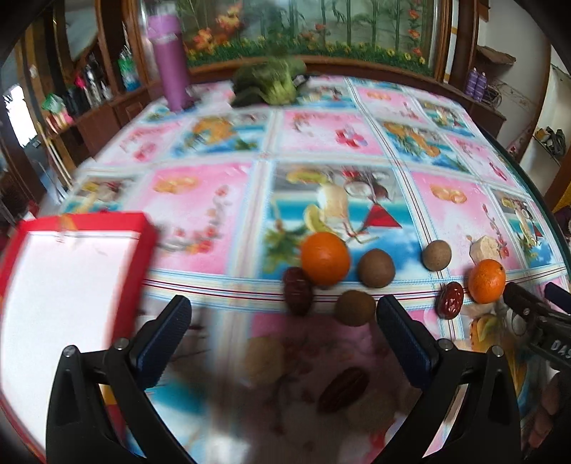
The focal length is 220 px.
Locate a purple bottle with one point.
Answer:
(169, 57)

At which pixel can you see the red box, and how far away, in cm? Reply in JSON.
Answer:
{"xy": [142, 246], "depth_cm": 13.5}

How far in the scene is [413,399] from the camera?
8.3 cm

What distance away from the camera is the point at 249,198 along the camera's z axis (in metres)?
0.184

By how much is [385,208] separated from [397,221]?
0.015m

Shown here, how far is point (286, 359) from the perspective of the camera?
0.351 ft

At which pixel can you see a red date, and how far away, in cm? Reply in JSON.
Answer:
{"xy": [298, 290], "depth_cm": 11.9}

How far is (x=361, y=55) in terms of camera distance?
0.849m

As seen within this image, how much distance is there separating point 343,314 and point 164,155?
273 mm

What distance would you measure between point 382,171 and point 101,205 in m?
0.322

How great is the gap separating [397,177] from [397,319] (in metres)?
0.163

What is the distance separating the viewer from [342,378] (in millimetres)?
90

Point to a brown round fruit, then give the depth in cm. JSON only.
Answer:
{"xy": [355, 307], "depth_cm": 11.1}

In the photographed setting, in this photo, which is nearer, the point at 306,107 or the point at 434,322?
the point at 434,322

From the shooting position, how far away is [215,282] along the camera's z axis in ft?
0.451

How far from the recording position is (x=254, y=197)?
185 mm

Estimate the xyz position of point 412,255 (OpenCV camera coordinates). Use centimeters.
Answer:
(9.7, 1.5, 14.4)

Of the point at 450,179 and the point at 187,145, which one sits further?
the point at 187,145

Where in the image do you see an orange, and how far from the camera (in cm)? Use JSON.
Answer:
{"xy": [324, 257], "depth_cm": 11.6}

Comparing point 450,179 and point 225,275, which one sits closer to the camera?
point 225,275

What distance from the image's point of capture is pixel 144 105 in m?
0.975

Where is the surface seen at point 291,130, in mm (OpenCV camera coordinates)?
(11, -135, 260)
